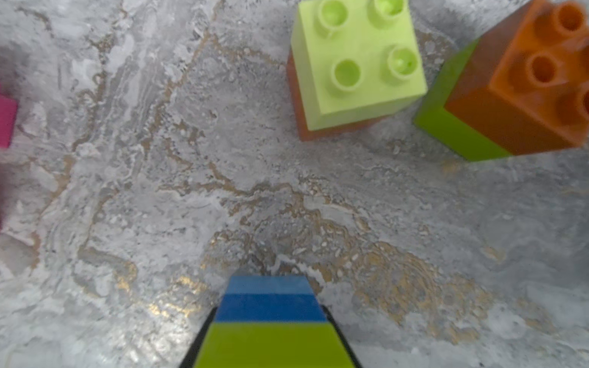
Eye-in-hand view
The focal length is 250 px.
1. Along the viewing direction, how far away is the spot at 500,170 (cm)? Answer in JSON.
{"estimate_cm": 11.4}
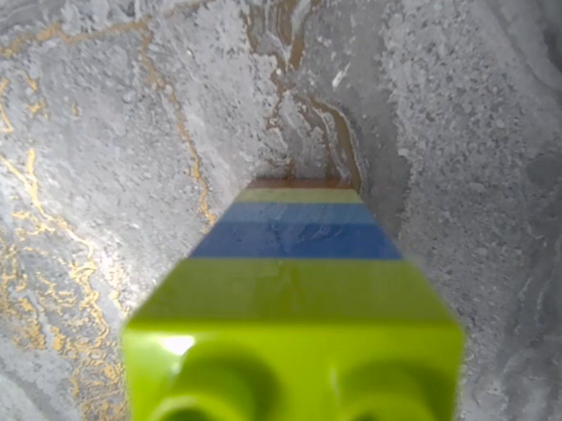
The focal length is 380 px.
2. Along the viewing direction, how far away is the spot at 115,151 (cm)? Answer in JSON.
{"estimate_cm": 12.9}
